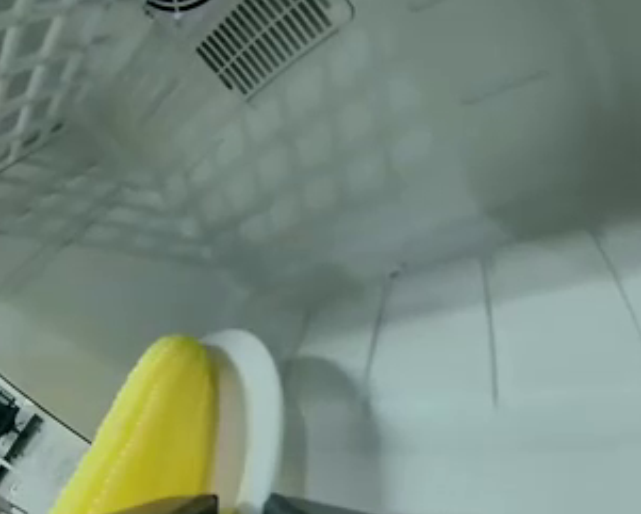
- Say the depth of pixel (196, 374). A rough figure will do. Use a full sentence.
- In this image, the depth of pixel (196, 374) is roughly 13 cm.
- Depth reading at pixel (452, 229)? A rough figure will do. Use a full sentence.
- As far as I can tell, pixel (452, 229) is 23 cm from the camera.
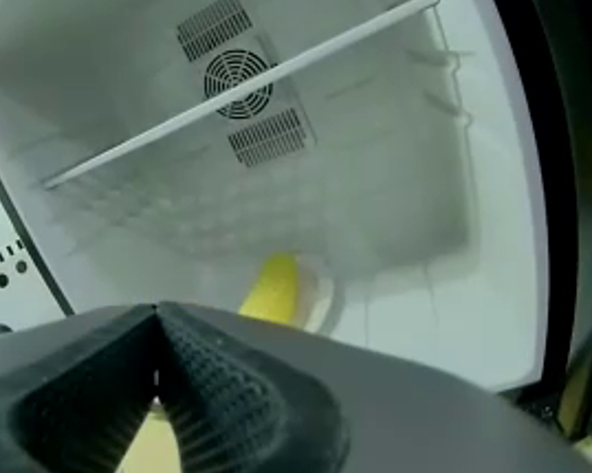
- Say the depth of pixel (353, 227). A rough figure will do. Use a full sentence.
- In this image, the depth of pixel (353, 227) is roughly 43 cm.
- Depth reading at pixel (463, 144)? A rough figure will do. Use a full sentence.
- As far as I can tell, pixel (463, 144) is 26 cm from the camera.
